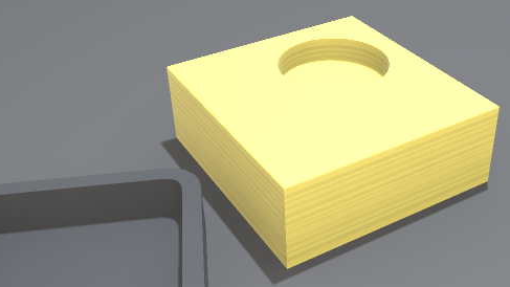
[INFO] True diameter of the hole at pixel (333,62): 4 cm
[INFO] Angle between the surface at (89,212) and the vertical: 0°
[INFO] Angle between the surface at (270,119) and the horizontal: 0°
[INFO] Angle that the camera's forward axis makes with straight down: 56°
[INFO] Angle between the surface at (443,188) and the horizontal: 90°
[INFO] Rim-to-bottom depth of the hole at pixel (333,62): 1 cm
